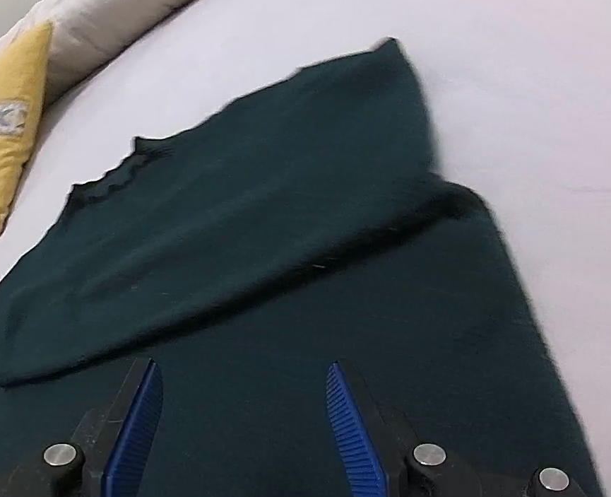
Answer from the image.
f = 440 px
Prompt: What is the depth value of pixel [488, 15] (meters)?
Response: 0.277 m from the camera.

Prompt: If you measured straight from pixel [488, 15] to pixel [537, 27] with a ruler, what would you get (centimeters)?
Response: approx 4.3 cm

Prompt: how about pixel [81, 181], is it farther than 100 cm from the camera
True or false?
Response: false

